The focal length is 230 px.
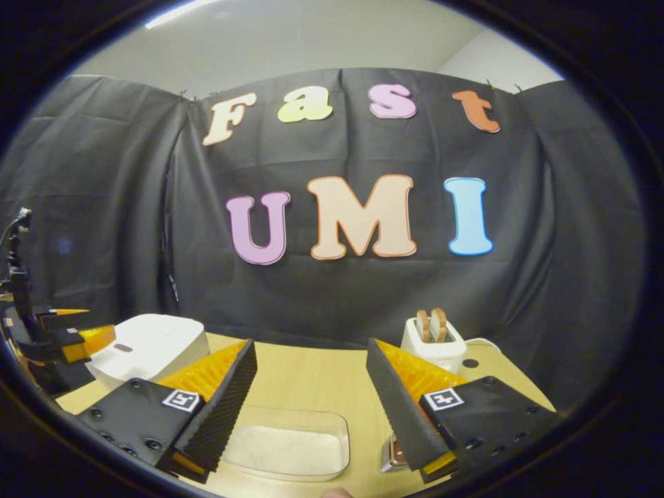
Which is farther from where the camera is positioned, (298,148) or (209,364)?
(298,148)

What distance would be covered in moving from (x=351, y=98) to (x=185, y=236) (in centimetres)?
93.3

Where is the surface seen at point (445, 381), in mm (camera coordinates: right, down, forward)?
(59, 75, 83)

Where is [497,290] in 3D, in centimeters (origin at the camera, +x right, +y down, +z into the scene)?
(59.6, 16.1, 61.8)

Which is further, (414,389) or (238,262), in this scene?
(238,262)

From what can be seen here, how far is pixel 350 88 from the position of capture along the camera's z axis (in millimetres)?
691

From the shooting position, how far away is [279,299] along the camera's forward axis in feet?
2.553

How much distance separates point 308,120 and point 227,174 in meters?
0.403

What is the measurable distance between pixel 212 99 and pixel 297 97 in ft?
1.754

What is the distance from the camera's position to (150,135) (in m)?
0.613

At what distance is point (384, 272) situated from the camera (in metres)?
0.717

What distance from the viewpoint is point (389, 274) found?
71.5 centimetres

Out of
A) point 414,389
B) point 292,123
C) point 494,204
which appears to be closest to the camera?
point 414,389

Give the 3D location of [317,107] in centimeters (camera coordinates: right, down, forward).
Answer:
(-4.1, -63.0, 70.7)

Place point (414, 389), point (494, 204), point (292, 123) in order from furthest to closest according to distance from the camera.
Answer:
point (292, 123), point (494, 204), point (414, 389)

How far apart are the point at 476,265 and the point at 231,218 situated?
0.916m

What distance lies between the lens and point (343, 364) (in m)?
0.534

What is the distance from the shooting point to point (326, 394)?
0.403 meters

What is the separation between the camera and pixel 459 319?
2.163 ft

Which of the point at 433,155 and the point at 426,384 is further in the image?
the point at 433,155

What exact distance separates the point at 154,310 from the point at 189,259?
30.4cm

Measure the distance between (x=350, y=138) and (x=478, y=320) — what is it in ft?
2.844

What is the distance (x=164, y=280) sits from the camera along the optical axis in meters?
0.745
